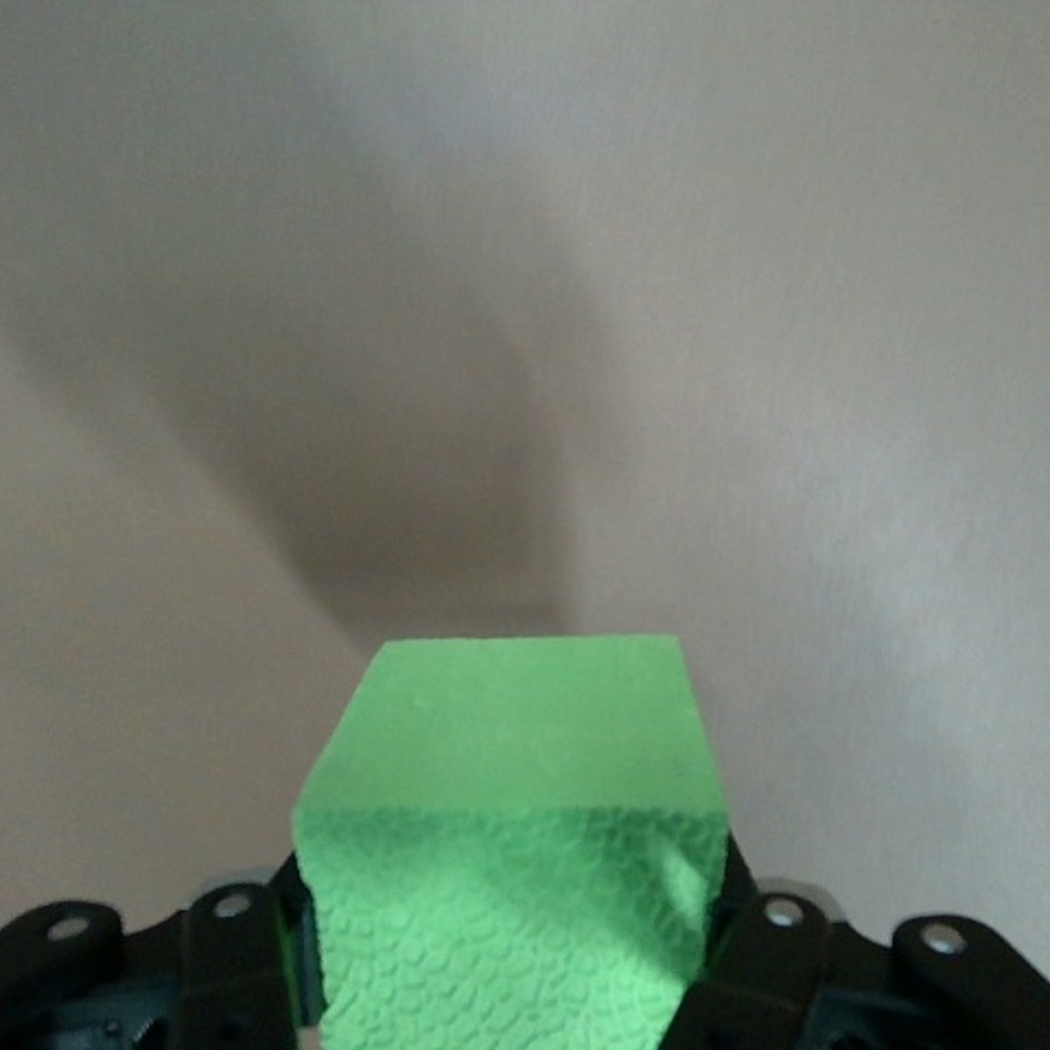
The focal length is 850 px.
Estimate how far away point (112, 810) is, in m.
0.264
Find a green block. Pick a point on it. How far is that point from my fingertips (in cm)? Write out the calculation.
Where the fingertips would meet: pixel (529, 854), depth: about 16.4 cm
Green block: pixel (510, 814), depth: about 11.4 cm
Ahead = object depth - fingertip depth = 11.4 - 16.4 = -5.0 cm
Right of the fingertips: about 0.1 cm
Down from the fingertips: about -2.4 cm
Distance = sqrt(ahead^2 + right^2 + down^2) = sqrt((-5.0)^2 + 0.1^2 + (-2.4)^2) = 5.5 cm
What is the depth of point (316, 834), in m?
0.116
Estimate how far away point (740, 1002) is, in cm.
8.9
